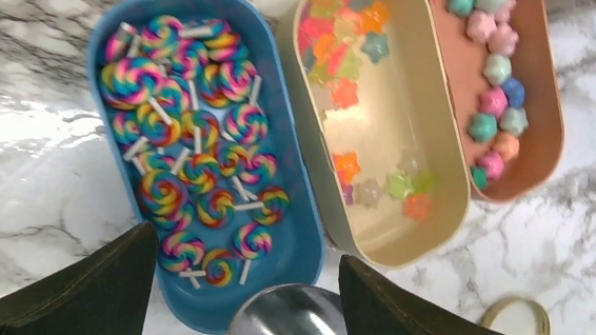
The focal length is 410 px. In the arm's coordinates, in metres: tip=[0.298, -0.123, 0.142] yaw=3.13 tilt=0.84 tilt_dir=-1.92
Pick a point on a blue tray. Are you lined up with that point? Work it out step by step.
Blue tray: at (294, 196)
Spot straight below the gripper: (186, 227)
Error right in the picture ≈ 0.070 m
Error up in the picture ≈ 0.019 m
Picture right, in the arm's axes = (cos(yaw), sin(yaw)) = (cos(3.13), sin(3.13)) = (-1.000, 0.012)
Picture up, in the arm's axes = (-sin(yaw), cos(yaw)) = (-0.012, -1.000)
Move = error right * picture right + error up * picture up = 0.070 * (-1.000, 0.012) + 0.019 * (-0.012, -1.000) = (-0.070, -0.018) m
New position = tip + move = (0.298, -0.123) + (-0.070, -0.018) = (0.228, -0.141) m
Distance to move = sqrt((-0.070)^2 + (-0.018)^2) = 0.072 m
Lined up (within 0.02 m)? 0.072 >= 0.02, so no
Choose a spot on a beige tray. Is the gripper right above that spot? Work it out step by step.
Beige tray: at (391, 230)
Spot straight below the gripper: (186, 227)
Error right in the picture ≈ 0.159 m
Error up in the picture ≈ -0.010 m
Picture right, in the arm's axes = (cos(yaw), sin(yaw)) = (cos(3.13), sin(3.13)) = (-1.000, 0.012)
Picture up, in the arm's axes = (-sin(yaw), cos(yaw)) = (-0.012, -1.000)
Move = error right * picture right + error up * picture up = 0.159 * (-1.000, 0.012) + (-0.010) * (-0.012, -1.000) = (-0.159, 0.012) m
New position = tip + move = (0.298, -0.123) + (-0.159, 0.012) = (0.139, -0.111) m
Distance to move = sqrt((-0.159)^2 + 0.012^2) = 0.159 m
Lined up (within 0.02 m)? 0.159 >= 0.02, so no
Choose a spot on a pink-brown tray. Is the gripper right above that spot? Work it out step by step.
Pink-brown tray: at (538, 114)
Spot straight below the gripper: (186, 227)
Error right in the picture ≈ 0.282 m
Error up in the picture ≈ 0.081 m
Picture right, in the arm's axes = (cos(yaw), sin(yaw)) = (cos(3.13), sin(3.13)) = (-1.000, 0.012)
Picture up, in the arm's axes = (-sin(yaw), cos(yaw)) = (-0.012, -1.000)
Move = error right * picture right + error up * picture up = 0.282 * (-1.000, 0.012) + 0.081 * (-0.012, -1.000) = (-0.283, -0.078) m
New position = tip + move = (0.298, -0.123) + (-0.283, -0.078) = (0.015, -0.201) m
Distance to move = sqrt((-0.283)^2 + (-0.078)^2) = 0.294 m
Lined up (within 0.02 m)? 0.294 >= 0.02, so no
